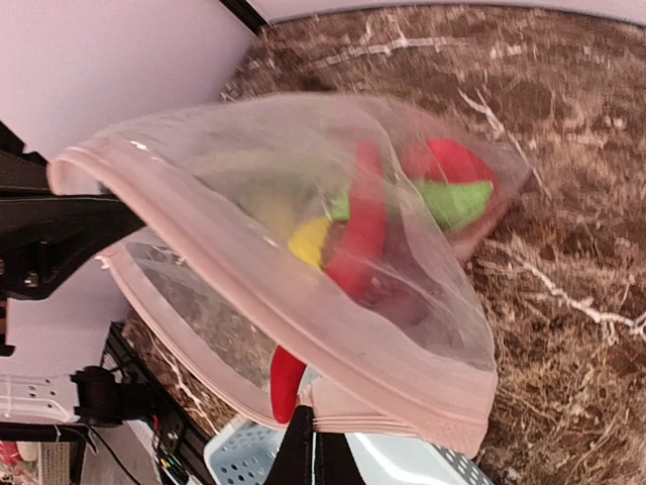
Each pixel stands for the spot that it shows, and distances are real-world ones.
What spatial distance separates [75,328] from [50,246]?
2.038ft

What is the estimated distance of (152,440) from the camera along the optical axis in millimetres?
463

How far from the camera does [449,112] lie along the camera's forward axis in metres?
0.362

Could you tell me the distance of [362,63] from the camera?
1.489 ft

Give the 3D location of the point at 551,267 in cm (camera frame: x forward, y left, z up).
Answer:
(26.5, -21.8, -2.2)

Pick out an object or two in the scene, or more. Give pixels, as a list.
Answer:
- zipper [332,349]

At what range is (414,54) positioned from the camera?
1.348 feet

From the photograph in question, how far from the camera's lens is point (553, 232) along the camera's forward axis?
0.891 feet

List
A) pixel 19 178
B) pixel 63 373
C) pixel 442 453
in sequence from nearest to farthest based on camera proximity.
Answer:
pixel 19 178, pixel 442 453, pixel 63 373

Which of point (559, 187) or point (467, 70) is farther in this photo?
point (467, 70)

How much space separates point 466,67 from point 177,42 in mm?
529

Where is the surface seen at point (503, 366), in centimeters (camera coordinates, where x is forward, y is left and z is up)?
(26.7, -17.1, -11.1)

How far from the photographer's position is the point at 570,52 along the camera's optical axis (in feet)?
0.956

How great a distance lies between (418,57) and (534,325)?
0.360m

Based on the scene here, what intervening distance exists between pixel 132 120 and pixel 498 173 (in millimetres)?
593

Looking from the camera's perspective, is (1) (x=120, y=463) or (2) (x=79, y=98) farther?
(1) (x=120, y=463)

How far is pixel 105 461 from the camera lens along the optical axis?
53.6 centimetres

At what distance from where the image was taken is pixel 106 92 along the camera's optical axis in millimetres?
496
